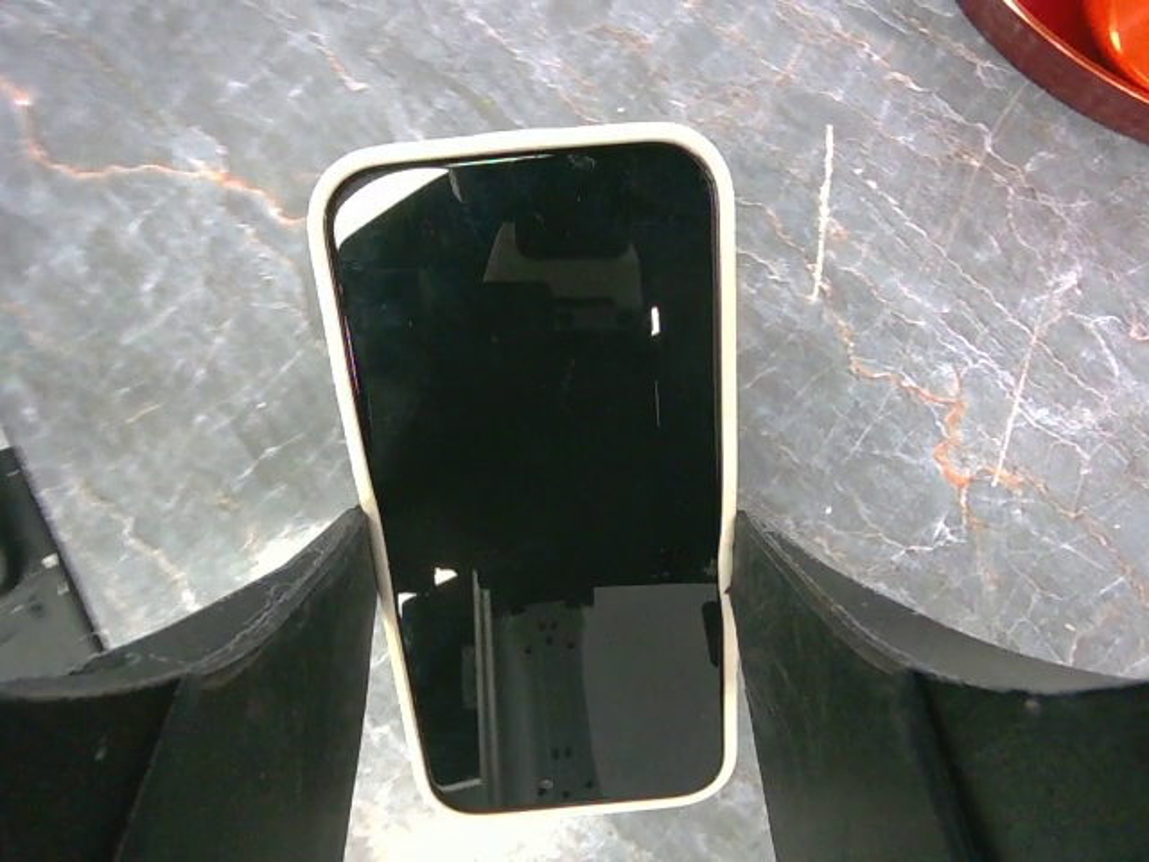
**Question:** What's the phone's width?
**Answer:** ~74 mm.

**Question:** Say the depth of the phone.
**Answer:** ~127 mm.

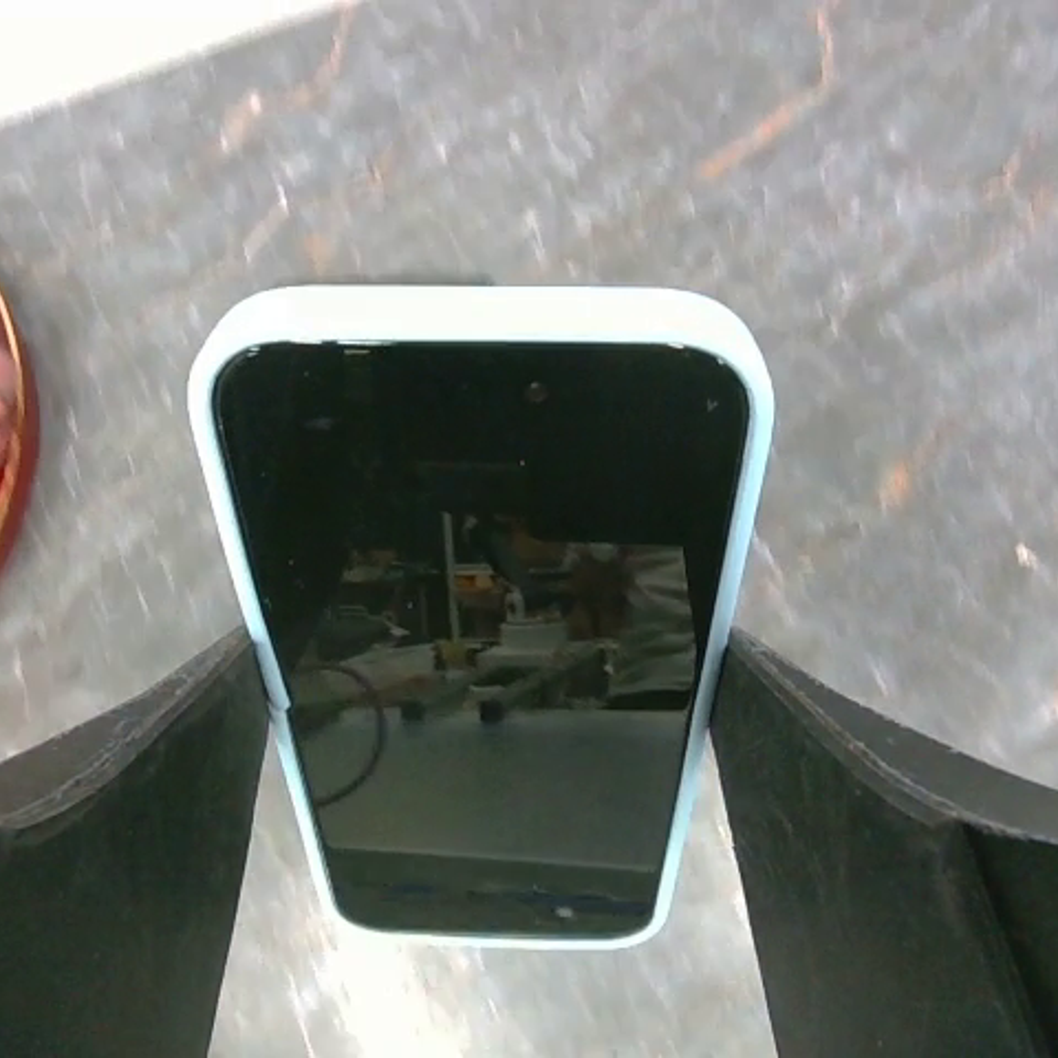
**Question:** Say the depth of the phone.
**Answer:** ~120 mm.

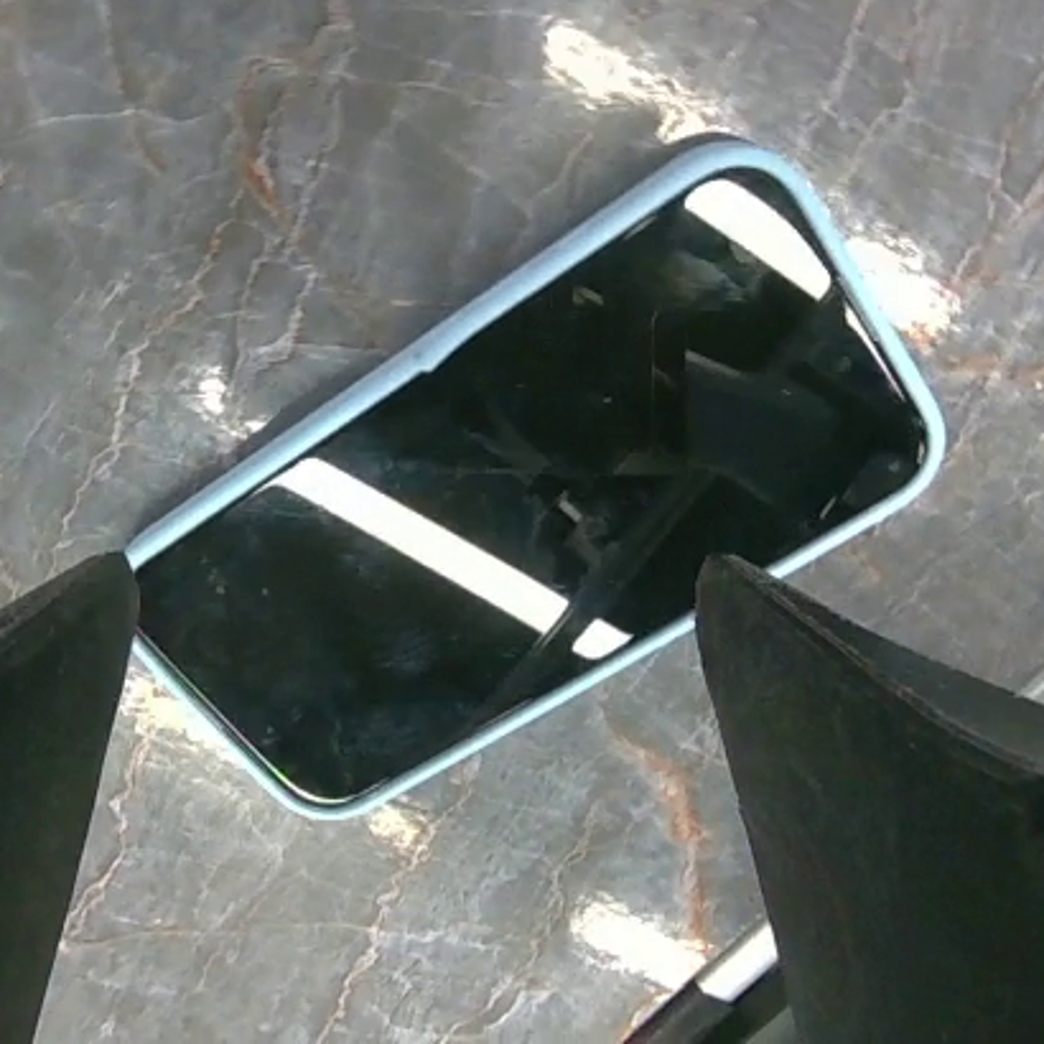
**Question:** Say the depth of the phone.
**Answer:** ~187 mm.

